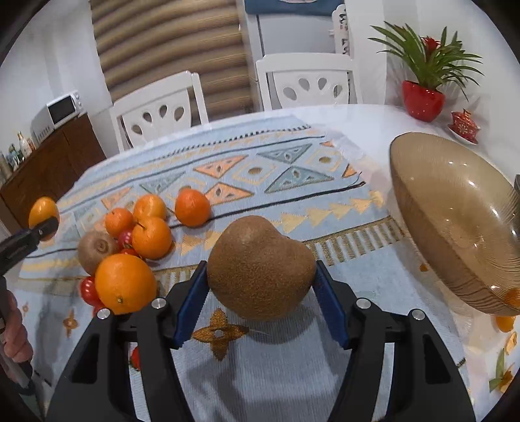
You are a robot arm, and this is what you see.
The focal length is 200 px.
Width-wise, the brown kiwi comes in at 5.7 centimeters.
